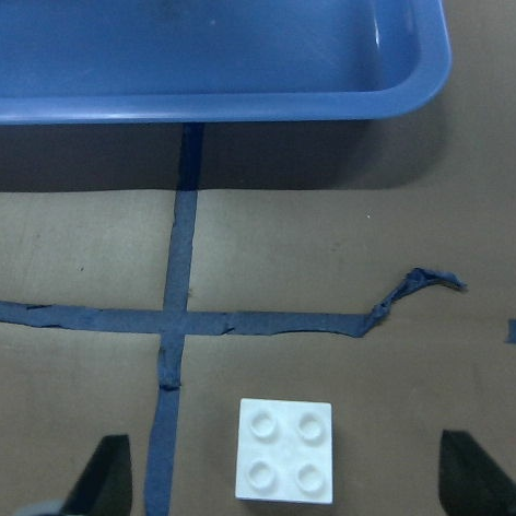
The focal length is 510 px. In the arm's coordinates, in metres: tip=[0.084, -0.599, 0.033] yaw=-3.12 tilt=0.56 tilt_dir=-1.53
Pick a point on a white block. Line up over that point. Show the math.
White block: at (284, 436)
Going straight down, the gripper lands at: (281, 449)
Gap right in the picture ≈ 0.001 m
Gap up in the picture ≈ 0.004 m
Picture right, in the arm's axes = (cos(yaw), sin(yaw)) = (cos(-3.12), sin(-3.12)) = (-1.000, -0.022)
Picture up, in the arm's axes = (-sin(yaw), cos(yaw)) = (0.022, -1.000)
Move = gap right · picture right + gap up · picture up = 0.001 · (-1.000, -0.022) + 0.004 · (0.022, -1.000) = (-0.001, -0.004) m
Goal = tip + move = (0.084, -0.599) + (-0.001, -0.004) = (0.083, -0.603) m
Distance to move = √((-0.001)² + (-0.004)²) = 0.004 m
Lined up before the move (within 0.02 m)? 0.004 < 0.02, so yes
